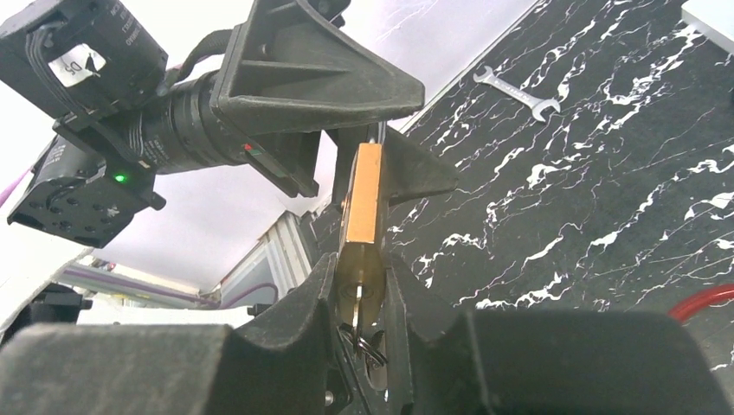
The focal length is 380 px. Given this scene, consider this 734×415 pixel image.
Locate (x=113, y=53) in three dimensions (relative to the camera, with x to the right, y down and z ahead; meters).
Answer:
(-0.130, -0.081, 0.190)

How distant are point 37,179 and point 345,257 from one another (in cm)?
24.2

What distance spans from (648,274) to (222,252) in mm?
747

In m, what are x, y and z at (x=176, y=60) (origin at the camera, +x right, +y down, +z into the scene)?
(-0.282, -0.223, 0.548)

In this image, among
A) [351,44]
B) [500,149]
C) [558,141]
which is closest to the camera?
[351,44]

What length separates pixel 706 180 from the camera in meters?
0.397

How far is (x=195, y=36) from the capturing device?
1.765 feet

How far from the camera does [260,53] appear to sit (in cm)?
17.1

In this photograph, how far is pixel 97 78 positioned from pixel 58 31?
0.025 meters

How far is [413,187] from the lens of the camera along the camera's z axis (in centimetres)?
20.7

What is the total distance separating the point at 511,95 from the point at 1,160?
2.461 feet

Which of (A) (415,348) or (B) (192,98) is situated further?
(B) (192,98)

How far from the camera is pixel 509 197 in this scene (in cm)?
52.4

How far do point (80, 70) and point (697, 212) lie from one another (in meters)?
0.537

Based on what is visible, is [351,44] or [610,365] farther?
[351,44]

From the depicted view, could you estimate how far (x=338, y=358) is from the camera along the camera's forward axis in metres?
0.577

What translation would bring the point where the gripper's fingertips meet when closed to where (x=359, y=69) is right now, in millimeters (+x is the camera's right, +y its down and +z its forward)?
(4, -78, 9)

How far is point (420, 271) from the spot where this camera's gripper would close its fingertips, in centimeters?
42.6

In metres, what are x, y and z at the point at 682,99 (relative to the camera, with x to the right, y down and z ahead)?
(0.377, -0.134, 0.444)

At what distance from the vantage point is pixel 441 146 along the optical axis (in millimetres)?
640

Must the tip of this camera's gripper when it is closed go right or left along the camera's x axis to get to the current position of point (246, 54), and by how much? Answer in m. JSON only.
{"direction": "left", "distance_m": 0.045}

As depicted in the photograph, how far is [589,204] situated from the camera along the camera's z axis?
0.457 metres

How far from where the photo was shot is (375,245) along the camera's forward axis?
11.1 cm

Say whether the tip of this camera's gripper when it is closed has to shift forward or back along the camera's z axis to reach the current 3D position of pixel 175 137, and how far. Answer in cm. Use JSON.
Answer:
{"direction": "forward", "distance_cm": 7.6}

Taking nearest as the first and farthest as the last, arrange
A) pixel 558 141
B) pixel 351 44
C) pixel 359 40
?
pixel 351 44, pixel 558 141, pixel 359 40

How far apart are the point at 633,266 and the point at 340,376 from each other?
410mm

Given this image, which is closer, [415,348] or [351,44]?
[415,348]
